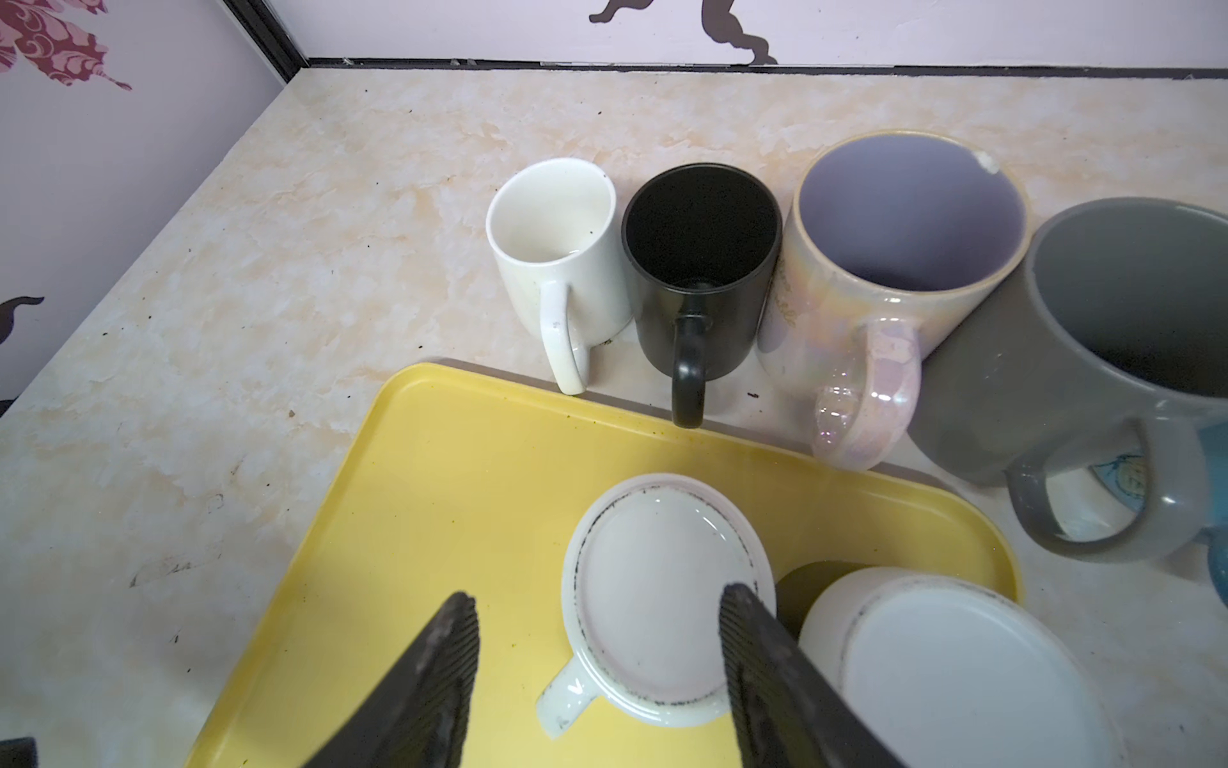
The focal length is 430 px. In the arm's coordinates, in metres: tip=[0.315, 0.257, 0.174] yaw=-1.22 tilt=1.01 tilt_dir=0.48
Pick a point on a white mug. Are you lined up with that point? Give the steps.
White mug: pixel (664, 584)
Where the gripper would land if lowered straight down: (634, 618)
Error right in the picture ≈ 0.012 m
Error up in the picture ≈ 0.010 m
Picture right, in the arm's axes = (cos(yaw), sin(yaw)) = (cos(-1.22), sin(-1.22)) = (0.344, -0.939)
Picture up, in the arm's axes = (-sin(yaw), cos(yaw)) = (0.939, 0.344)
Move = error right · picture right + error up · picture up = 0.012 · (0.344, -0.939) + 0.010 · (0.939, 0.344) = (0.014, -0.008) m
Target = tip + move = (0.315, 0.257) + (0.014, -0.008) = (0.329, 0.249) m
Distance to move = √(0.014² + (-0.008)²) = 0.016 m
Lined up (within 0.02 m)? 0.016 < 0.02, so yes
